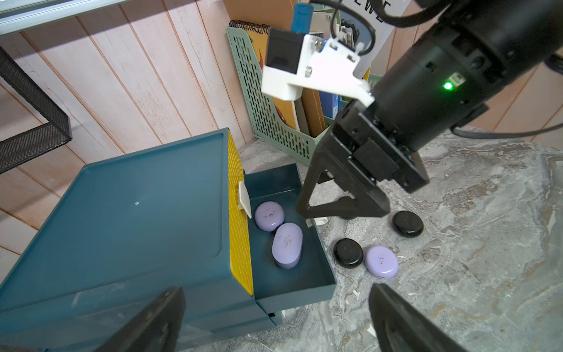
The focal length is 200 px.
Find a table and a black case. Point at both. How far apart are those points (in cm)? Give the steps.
Table: pixel (487, 213), depth ≈ 35.3 cm
Black case: pixel (348, 253), depth ≈ 33.2 cm
Difference in the image plane ≈ 26.5 cm
Depth difference = 35.3 − 33.2 = 2.1 cm
Total distance = √(difference in the image plane² + depth difference²) = √(26.5² + 2.1²) = 26.6 cm
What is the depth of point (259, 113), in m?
0.544
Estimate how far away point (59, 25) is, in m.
0.310
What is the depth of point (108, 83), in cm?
37.5
